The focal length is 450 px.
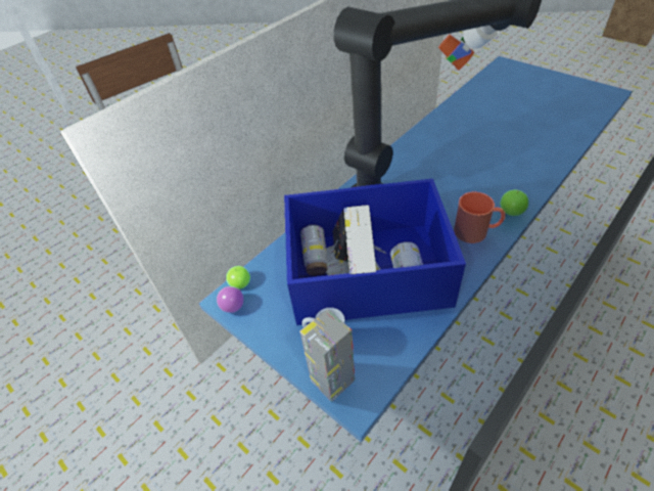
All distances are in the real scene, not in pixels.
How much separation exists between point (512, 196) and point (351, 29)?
0.649 meters

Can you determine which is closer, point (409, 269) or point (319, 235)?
point (409, 269)

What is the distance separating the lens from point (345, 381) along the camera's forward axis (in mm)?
980

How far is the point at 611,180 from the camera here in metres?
2.369

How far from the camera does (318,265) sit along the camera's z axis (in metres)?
1.155

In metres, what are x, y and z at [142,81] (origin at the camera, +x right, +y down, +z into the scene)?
(-0.813, -0.723, 1.993)

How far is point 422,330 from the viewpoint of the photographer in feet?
3.581

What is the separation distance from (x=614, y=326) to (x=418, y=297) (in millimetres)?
1190

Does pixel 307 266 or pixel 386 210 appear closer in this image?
pixel 307 266

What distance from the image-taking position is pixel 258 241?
174.2cm

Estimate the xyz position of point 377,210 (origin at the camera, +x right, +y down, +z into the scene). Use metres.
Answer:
(0.141, -0.098, 1.259)

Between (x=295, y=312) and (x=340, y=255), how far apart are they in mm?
199

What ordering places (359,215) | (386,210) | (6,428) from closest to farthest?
(359,215)
(386,210)
(6,428)

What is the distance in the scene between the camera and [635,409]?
158.1cm

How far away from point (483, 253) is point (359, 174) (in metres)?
0.412

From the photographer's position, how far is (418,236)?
50.95 inches

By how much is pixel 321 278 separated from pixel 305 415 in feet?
2.792

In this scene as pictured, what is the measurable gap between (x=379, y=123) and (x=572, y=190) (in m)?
1.620

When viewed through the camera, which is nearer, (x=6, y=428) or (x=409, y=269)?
(x=409, y=269)

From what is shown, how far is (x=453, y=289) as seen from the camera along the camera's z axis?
1073 mm

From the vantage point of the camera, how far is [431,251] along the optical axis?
4.115ft

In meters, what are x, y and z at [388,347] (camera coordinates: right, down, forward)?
(0.146, 0.240, 1.069)

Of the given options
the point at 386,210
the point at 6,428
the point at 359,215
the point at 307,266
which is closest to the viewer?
the point at 359,215
